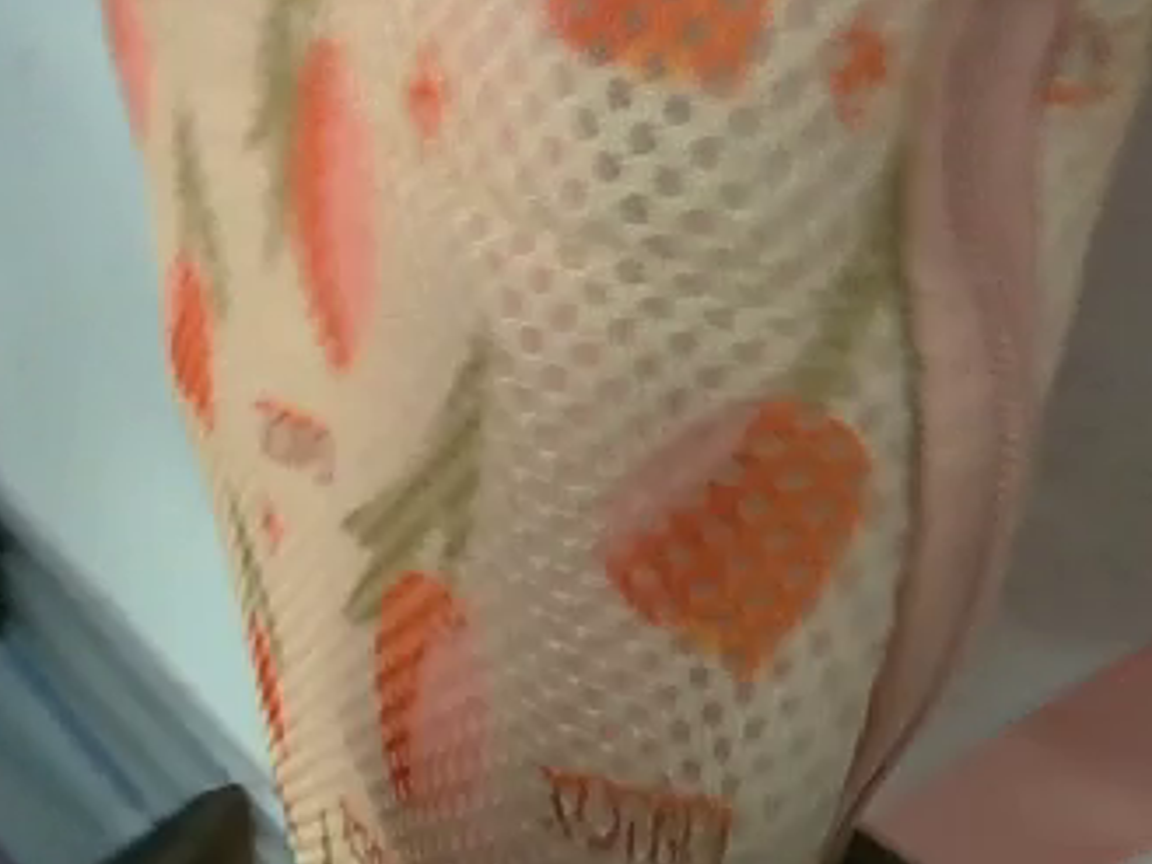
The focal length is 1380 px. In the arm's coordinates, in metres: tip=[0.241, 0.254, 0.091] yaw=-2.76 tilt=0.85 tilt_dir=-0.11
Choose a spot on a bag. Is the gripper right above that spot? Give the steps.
Bag: at (530, 432)
Going straight down, the gripper lands at: (907, 521)
Gap right in the picture: about 0.012 m, after correcting for the viewing angle (in raw pixels, the point is left of the landing spot)
Gap up in the picture: about 0.044 m
Picture right, in the arm's axes = (cos(yaw), sin(yaw)) = (cos(-2.76), sin(-2.76)) = (-0.928, -0.372)
Picture up, in the arm's axes = (-sin(yaw), cos(yaw)) = (0.372, -0.928)
Move = gap right * picture right + gap up * picture up = 0.012 * (-0.928, -0.372) + 0.044 * (0.372, -0.928) = (0.005, -0.045) m
Target = tip + move = (0.241, 0.254) + (0.005, -0.045) = (0.246, 0.209) m
Distance to move = sqrt(0.005^2 + (-0.045)^2) = 0.045 m
Lined up (within 0.02 m)? 0.045 >= 0.02, so no
